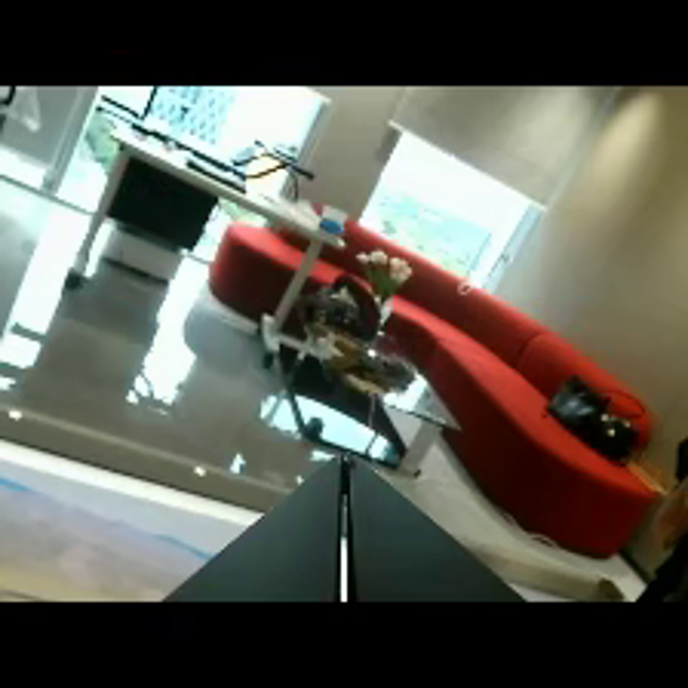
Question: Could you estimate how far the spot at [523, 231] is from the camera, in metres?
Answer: 3.558 metres

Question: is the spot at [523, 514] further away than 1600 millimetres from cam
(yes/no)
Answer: yes

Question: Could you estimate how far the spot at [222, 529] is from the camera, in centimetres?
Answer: 105.7 centimetres

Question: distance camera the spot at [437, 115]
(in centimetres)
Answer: 334.0 centimetres

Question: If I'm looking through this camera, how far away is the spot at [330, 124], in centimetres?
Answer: 335.5 centimetres

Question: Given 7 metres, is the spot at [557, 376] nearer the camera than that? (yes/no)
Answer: yes

